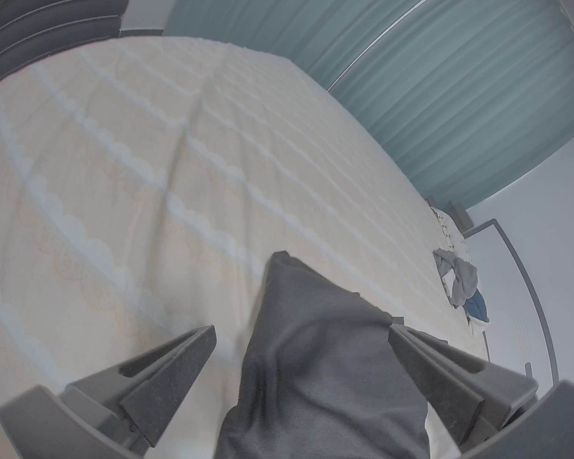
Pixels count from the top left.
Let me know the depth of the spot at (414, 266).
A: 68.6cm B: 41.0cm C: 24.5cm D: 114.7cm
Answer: B
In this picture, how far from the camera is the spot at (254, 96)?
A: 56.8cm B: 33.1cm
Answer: B
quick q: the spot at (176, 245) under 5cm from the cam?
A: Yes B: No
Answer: B
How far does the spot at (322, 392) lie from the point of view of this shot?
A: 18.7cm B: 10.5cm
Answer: B
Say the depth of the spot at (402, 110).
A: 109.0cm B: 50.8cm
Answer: A
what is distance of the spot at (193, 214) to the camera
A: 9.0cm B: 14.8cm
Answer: B
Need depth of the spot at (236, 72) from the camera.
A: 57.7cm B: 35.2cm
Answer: B
